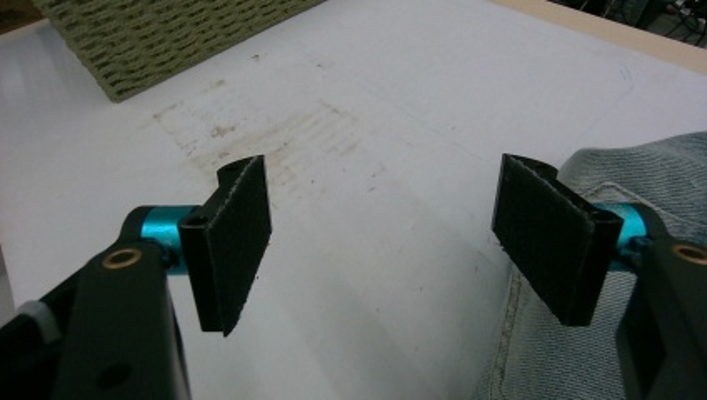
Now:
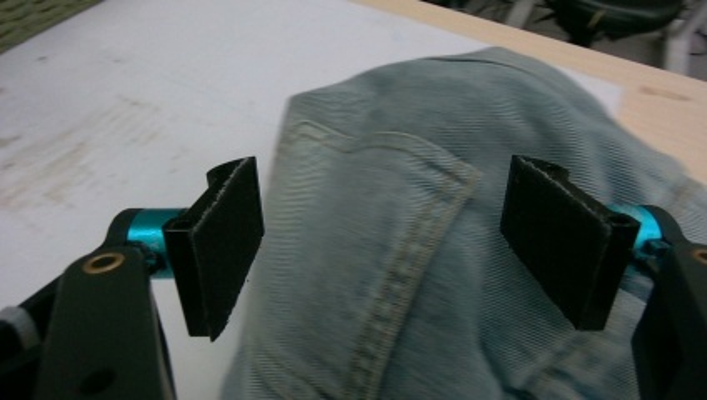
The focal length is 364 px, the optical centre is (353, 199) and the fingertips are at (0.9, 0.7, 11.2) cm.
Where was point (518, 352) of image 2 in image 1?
out of view
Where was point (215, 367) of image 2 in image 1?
out of view
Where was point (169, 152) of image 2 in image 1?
[368, 168]
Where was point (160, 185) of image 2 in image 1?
[359, 202]
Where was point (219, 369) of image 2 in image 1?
out of view
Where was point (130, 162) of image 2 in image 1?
[330, 171]
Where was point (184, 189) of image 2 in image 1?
[382, 209]
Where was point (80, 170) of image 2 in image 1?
[284, 171]
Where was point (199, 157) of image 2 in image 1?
[398, 179]
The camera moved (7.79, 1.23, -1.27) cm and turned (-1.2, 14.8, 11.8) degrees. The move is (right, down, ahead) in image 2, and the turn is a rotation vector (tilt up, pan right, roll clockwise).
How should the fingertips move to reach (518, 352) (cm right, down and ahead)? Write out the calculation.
In image 1: out of view, so can't triangulate
Depth: about 10.5 cm
Right of the camera = (x - centre x) * depth / focal length = (518 - 353) * 10.5 / 364 = 4.8 cm
Down from the camera = (y - centre y) * depth / focal length = (352 - 199) * 10.5 / 364 = 4.4 cm
Offset = (right, down, depth) - fingertips = (4.8, 4.4, 10.5) - (0.9, 0.7, 11.2) = (3.9, 3.7, -0.7) cm
Between the fingers? no
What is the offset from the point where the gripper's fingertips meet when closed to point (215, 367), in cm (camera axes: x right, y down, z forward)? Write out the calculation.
In image 1: out of view, so can't triangulate
Depth: about 19.1 cm
Right of the camera = (x - centre x) * depth / focal length = (215 - 353) * 19.1 / 364 = -7.2 cm
Down from the camera = (y - centre y) * depth / focal length = (367 - 199) * 19.1 / 364 = 8.8 cm
Offset = (right, down, depth) - fingertips = (-7.2, 8.8, 19.1) - (0.9, 0.7, 11.2) = (-8.1, 8.1, 7.9) cm
Between the fingers? no
